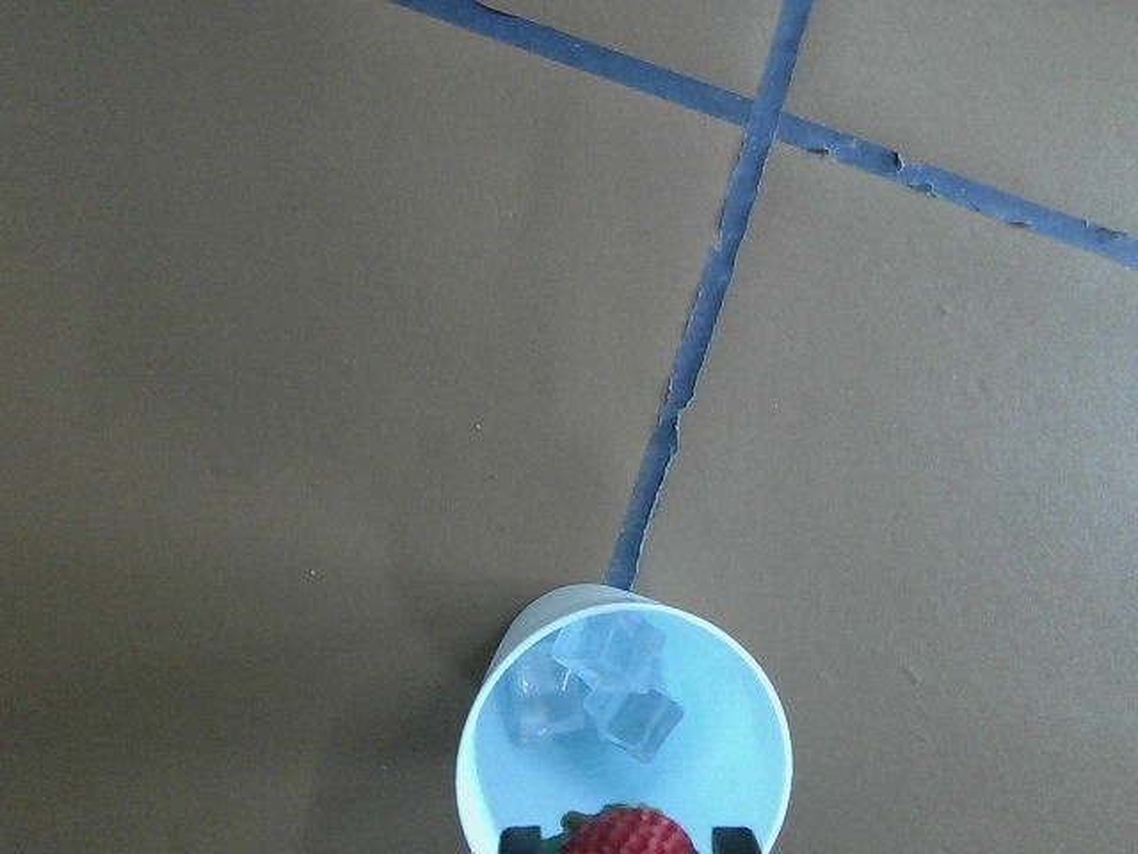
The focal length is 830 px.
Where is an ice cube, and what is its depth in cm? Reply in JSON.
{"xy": [610, 650], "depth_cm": 26.3}
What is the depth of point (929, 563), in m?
0.28
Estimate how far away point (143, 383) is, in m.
0.26
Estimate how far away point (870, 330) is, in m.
0.28
